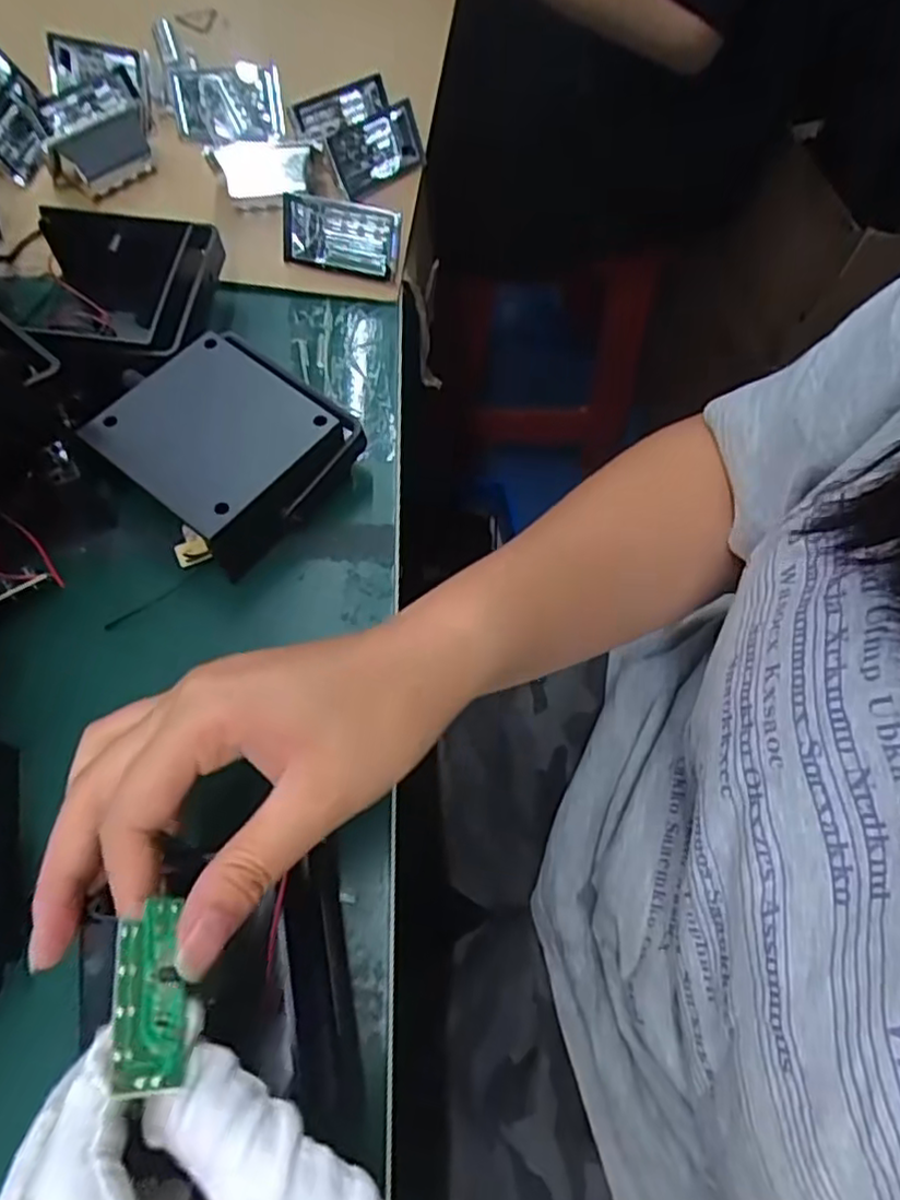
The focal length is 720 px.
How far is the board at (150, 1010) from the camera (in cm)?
18.5
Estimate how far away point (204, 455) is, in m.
0.31
